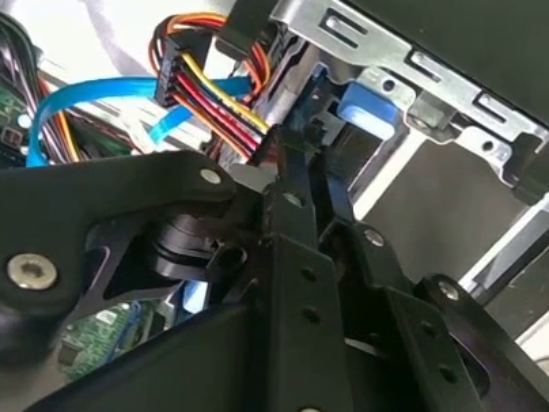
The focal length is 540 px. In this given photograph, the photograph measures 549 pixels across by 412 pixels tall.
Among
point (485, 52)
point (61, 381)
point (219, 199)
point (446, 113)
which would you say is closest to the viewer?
point (61, 381)

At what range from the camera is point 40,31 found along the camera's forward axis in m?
0.300

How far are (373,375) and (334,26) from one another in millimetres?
84

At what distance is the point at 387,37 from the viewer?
0.132 m

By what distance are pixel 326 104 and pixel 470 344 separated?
0.080 meters

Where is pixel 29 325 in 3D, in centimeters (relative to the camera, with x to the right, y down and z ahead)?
(-3.0, 1.5, 6.5)

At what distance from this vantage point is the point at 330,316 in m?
0.084

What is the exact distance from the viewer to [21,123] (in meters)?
0.303

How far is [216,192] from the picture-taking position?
10.7cm

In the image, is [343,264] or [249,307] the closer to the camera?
[249,307]

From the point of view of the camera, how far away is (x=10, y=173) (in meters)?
0.082

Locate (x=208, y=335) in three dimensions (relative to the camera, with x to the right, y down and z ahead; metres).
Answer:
(-0.010, 0.019, 0.078)

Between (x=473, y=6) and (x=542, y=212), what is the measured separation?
0.068 metres

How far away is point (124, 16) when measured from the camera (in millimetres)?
294

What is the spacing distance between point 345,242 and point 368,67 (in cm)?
5.2

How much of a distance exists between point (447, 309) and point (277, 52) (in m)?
0.132

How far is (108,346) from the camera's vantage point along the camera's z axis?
1.323ft

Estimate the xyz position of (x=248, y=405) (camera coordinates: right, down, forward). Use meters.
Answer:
(-0.003, 0.025, 0.068)

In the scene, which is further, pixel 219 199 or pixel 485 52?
pixel 485 52

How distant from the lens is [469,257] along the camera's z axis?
18.0 cm

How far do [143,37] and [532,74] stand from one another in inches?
8.87

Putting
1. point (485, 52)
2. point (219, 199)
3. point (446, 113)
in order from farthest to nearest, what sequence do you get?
1. point (446, 113)
2. point (485, 52)
3. point (219, 199)
